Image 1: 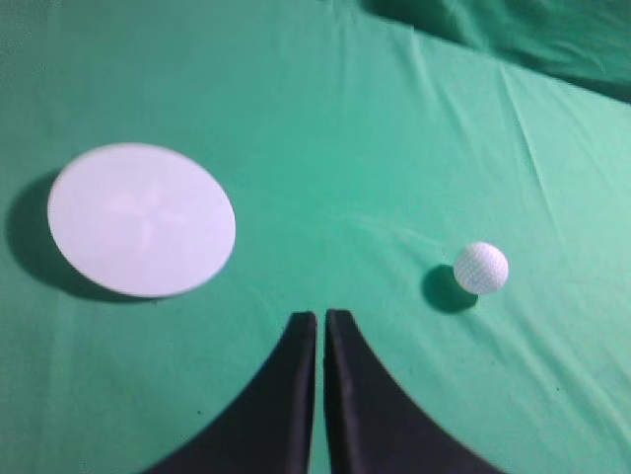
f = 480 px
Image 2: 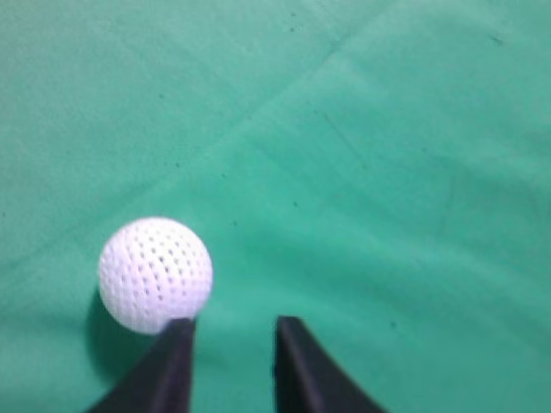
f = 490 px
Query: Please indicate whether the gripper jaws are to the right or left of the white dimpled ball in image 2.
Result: Right
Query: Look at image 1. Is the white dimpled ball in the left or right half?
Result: Right
